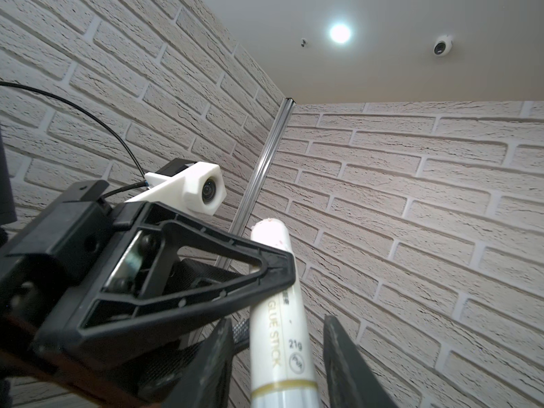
Does the camera see the surface at (443, 23) from a shorter distance than the surface at (525, 17)?
nope

Need the closer of the surface at (220, 116) and the surface at (43, 100) to the camera.
surface at (43, 100)

What depth does the camera see the surface at (111, 39) at? (in centimeters)
49.7

Give me the range from the camera to the surface at (153, 90). (in centimeters)
57.1

For this image, determine the depth of the surface at (139, 102). (in centimeters)
55.9

